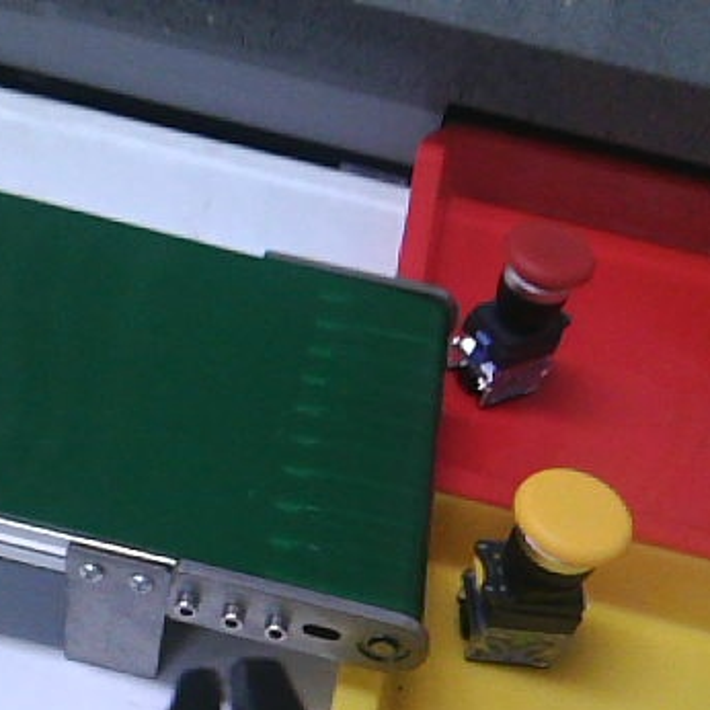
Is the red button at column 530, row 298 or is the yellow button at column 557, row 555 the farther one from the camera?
In terms of distance to the camera, between the red button at column 530, row 298 and the yellow button at column 557, row 555 the larger belongs to the red button.
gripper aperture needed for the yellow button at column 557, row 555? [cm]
The width of the yellow button at column 557, row 555 is 3.6 cm.
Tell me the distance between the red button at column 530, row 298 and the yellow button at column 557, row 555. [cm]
The real-world distance between the red button at column 530, row 298 and the yellow button at column 557, row 555 is approximately 13.7 cm.
